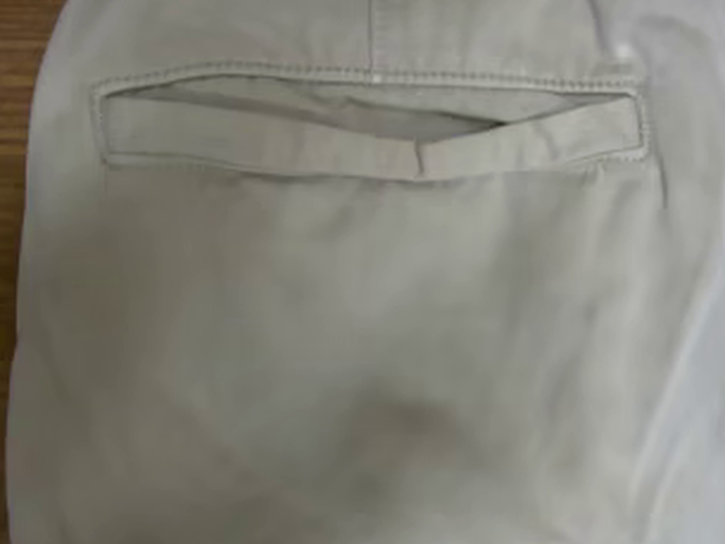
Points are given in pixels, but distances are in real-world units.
Query: Length of the straight line joining the point at (329, 521) and the point at (267, 281)?
Result: A string stretched from the point at (329, 521) to the point at (267, 281) would measure 7.5 cm.
Query: Estimate depth: the point at (405, 533).
Result: The camera sees the point at (405, 533) at a depth of 23.3 cm.
Query: how far away is the point at (555, 195) from the camera in this shot
Result: The distance from the camera to the point at (555, 195) is 23.1 cm.
Query: Tell me the distance from the viewpoint to the point at (267, 8).
Result: Measured from the camera, the point at (267, 8) is 22.0 cm away.
